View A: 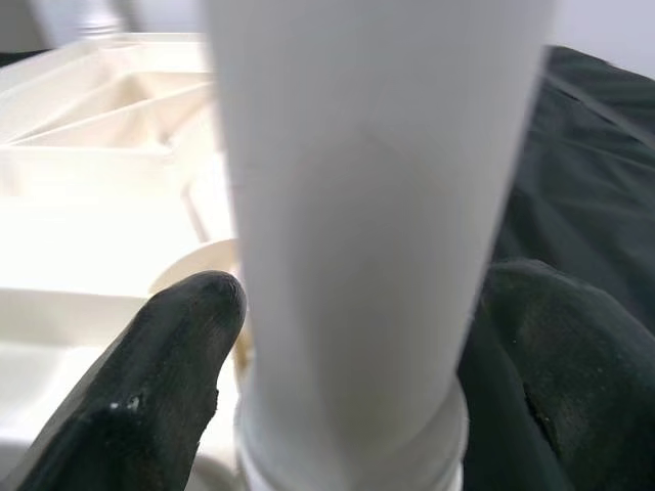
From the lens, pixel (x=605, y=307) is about 7 centimeters away.
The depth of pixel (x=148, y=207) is 26 centimeters.
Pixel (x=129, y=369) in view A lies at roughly 6 centimeters from the camera.
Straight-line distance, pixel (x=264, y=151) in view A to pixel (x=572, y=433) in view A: 7 centimeters.
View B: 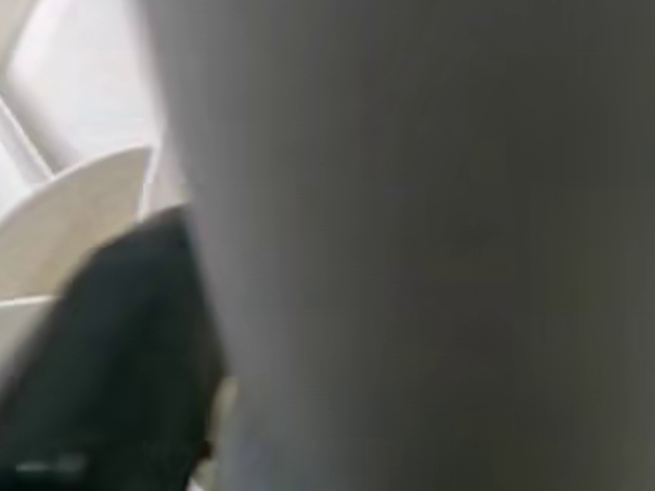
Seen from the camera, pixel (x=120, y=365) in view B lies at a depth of 7 centimeters.
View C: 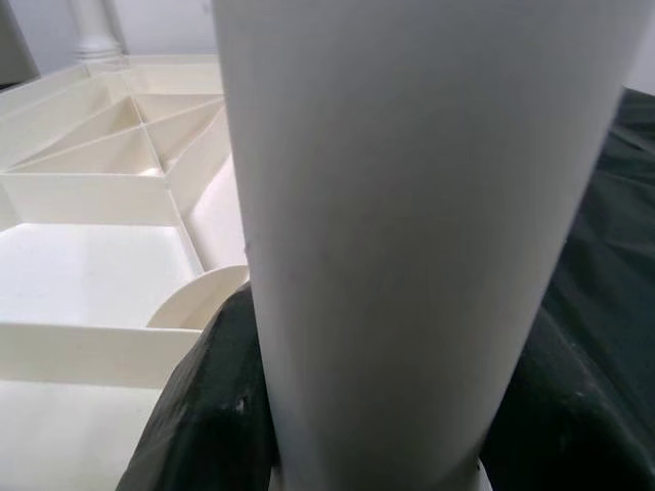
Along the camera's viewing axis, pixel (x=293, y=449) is 6 centimeters out.
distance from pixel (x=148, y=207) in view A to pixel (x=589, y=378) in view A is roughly 25 centimeters
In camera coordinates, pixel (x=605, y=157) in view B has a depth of 5 centimeters.
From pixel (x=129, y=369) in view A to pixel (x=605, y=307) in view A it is 8 centimeters.
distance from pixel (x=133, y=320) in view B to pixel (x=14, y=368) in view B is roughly 1 centimeter
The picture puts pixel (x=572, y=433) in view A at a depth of 7 centimeters.
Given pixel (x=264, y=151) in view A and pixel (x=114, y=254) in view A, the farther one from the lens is pixel (x=114, y=254) in view A.
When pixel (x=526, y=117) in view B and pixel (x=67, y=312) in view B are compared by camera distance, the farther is pixel (x=67, y=312) in view B.
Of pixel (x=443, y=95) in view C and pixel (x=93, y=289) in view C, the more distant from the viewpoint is pixel (x=93, y=289) in view C.
